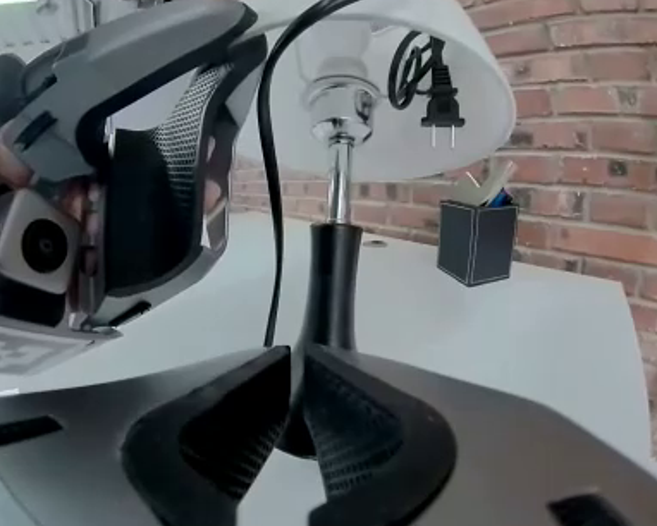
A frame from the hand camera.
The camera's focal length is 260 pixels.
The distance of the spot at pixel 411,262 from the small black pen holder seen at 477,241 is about 0.15 m.
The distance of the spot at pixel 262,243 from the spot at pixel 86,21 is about 3.09 m.
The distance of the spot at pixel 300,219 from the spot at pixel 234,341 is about 0.68 m.
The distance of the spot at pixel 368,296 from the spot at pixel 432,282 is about 0.11 m.
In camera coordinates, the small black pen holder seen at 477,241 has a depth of 0.35 m.
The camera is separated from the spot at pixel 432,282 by 0.41 m.
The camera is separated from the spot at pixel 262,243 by 0.66 m.
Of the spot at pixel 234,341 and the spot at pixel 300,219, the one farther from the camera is the spot at pixel 300,219.
